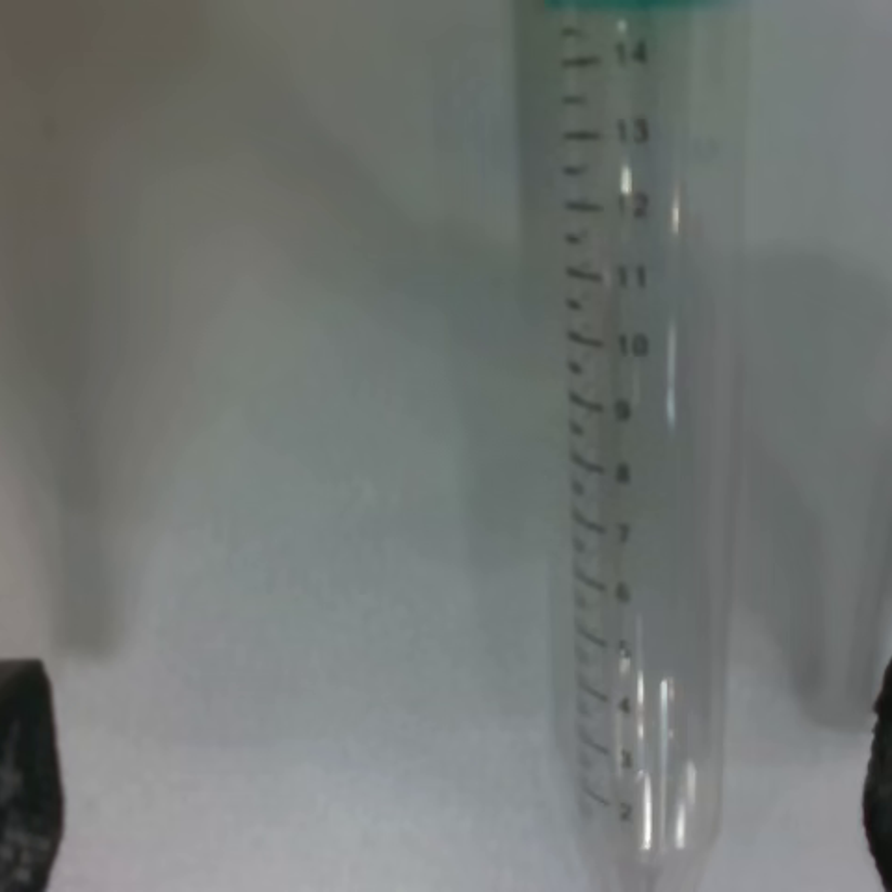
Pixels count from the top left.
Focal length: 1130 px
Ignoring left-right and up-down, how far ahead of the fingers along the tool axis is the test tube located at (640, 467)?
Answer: 1.6 cm
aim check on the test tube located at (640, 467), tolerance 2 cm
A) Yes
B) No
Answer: B
